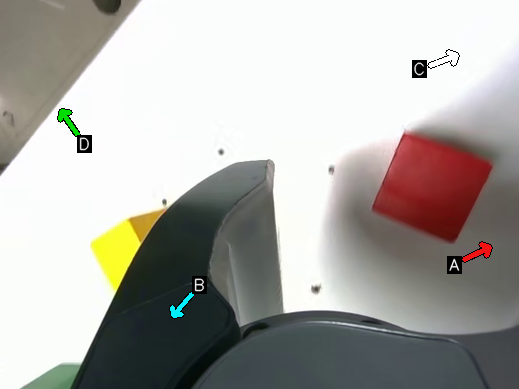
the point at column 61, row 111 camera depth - 12 inches
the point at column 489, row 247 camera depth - 8 inches
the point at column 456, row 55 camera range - 7 inches
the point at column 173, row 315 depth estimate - 3 inches
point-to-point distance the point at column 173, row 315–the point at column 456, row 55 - 8 inches
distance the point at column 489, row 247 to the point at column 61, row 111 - 12 inches
